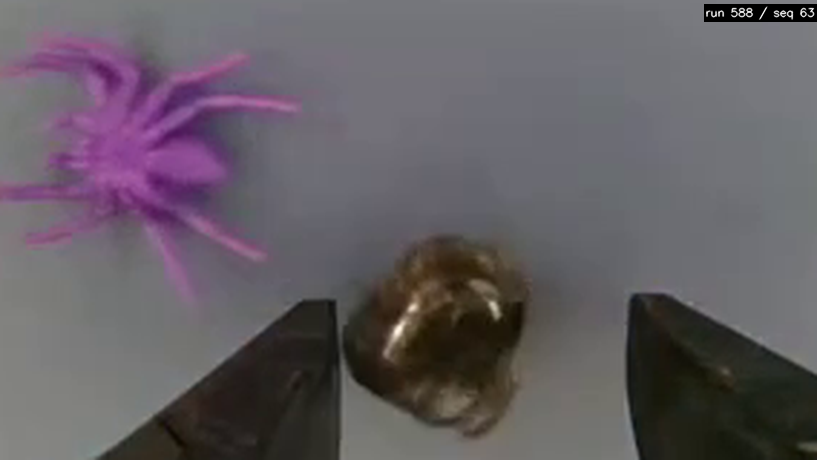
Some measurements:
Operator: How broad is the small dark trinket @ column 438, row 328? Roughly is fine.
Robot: 0.02m
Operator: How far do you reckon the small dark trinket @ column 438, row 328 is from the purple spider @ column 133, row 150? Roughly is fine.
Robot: 0.04m
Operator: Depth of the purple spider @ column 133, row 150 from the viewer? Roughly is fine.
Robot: 0.10m
